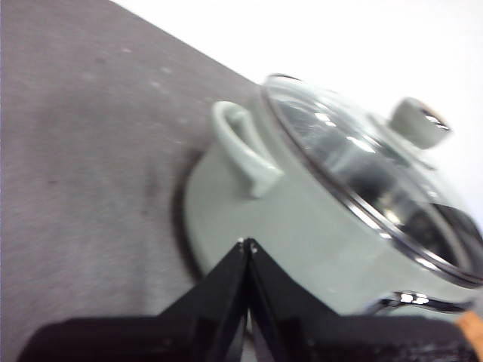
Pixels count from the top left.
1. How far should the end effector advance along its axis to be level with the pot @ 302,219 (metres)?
The pot @ 302,219: 0.070 m.
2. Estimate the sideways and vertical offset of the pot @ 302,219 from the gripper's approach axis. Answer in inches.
It's 1.3 in right and 0.8 in down.
